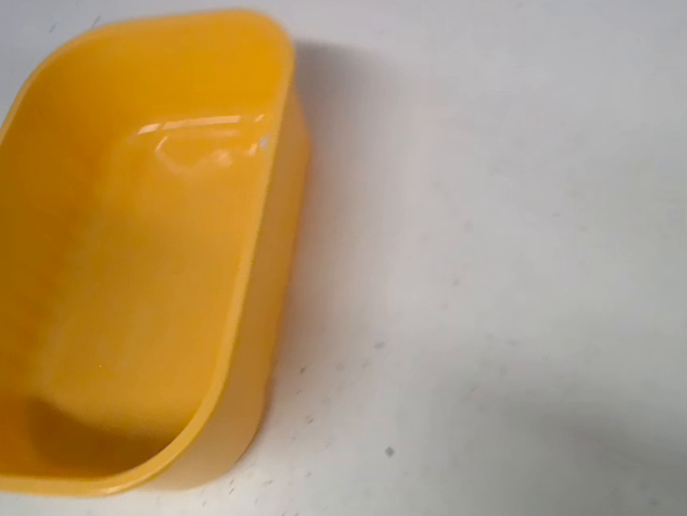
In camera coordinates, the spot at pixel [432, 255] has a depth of 29.0 cm.
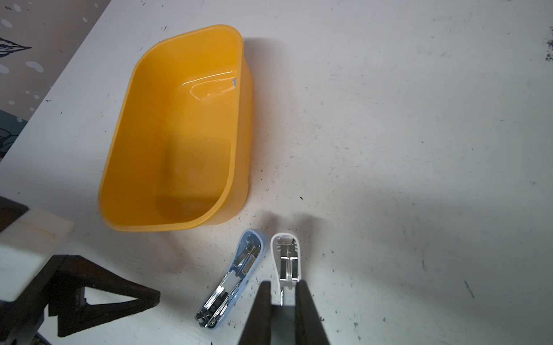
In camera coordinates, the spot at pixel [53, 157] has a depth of 38.6 cm.
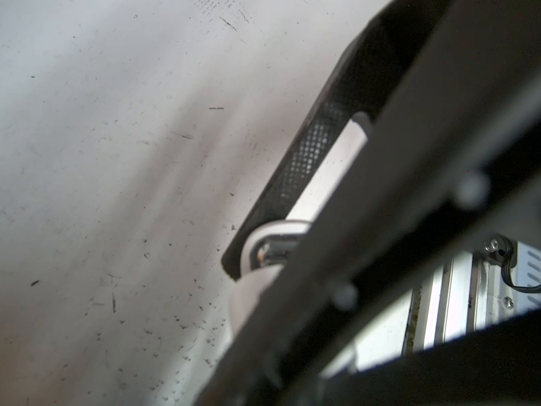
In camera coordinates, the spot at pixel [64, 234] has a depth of 16.3 cm.
